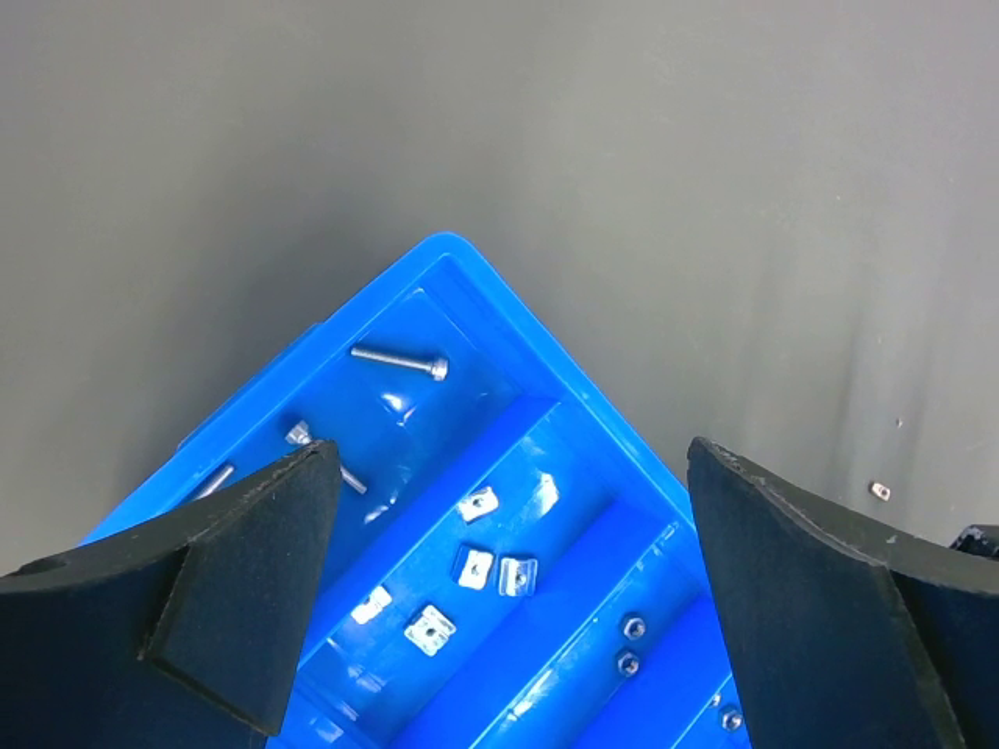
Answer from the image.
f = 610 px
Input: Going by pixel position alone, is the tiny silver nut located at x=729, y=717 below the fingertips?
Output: yes
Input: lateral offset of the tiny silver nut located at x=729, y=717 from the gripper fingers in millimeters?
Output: right: 134
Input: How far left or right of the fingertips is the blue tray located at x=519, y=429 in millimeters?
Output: right: 4
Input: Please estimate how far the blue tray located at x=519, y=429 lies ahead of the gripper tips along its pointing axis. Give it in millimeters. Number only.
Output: 81
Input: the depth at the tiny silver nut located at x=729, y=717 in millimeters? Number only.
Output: 367
